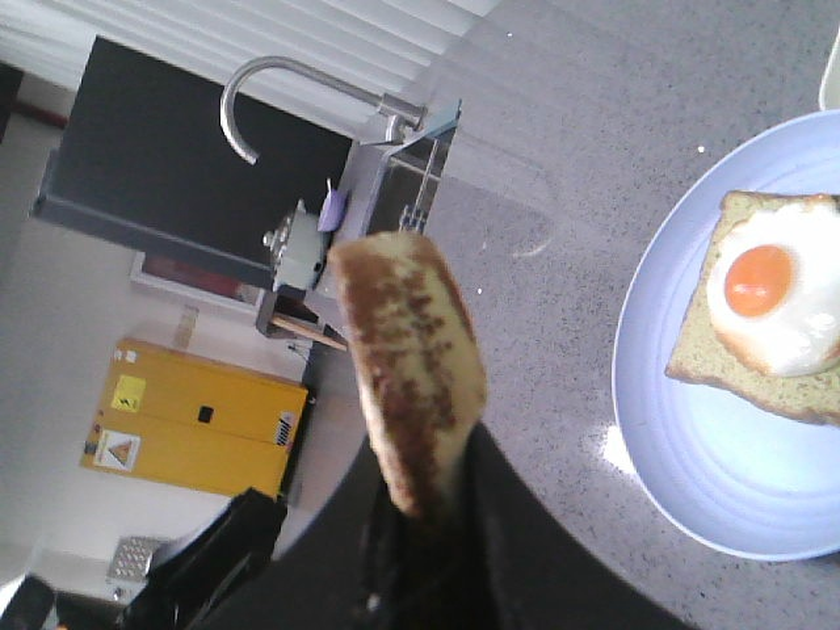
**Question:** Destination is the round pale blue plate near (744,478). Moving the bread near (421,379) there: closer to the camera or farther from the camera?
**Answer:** Farther

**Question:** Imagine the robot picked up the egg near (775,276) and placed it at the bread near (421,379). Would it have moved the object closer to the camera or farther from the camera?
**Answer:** Closer

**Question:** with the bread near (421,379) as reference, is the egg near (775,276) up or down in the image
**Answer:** Up

